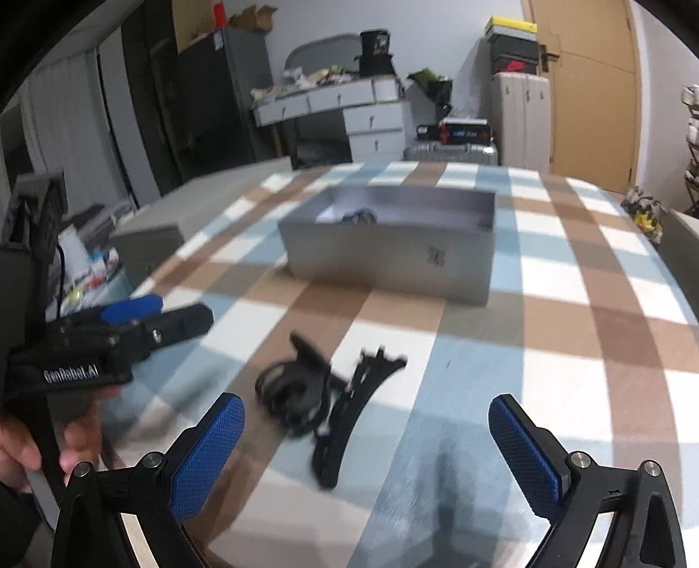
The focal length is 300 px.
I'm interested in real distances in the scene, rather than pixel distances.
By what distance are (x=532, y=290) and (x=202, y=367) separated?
28.5 cm

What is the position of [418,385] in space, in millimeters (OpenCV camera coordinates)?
(42, 62, 170)

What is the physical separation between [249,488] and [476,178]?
547mm

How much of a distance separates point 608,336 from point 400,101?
171.1 cm

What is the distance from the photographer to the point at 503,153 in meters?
1.336

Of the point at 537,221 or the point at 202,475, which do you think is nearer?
the point at 202,475

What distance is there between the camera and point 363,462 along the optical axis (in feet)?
0.442

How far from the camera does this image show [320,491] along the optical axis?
124mm

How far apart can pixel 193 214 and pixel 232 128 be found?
1.718m

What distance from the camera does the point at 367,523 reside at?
0.349ft

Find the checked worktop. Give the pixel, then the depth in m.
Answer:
(577, 285), 0.211 m

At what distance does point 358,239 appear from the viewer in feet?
0.754

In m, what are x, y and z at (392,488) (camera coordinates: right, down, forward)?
(0.020, 0.101, 0.120)

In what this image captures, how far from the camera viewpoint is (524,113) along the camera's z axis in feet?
3.802

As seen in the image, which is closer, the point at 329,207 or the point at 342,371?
the point at 342,371

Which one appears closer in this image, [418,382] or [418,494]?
[418,494]

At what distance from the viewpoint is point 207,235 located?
457 mm

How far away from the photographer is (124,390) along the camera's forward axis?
204mm
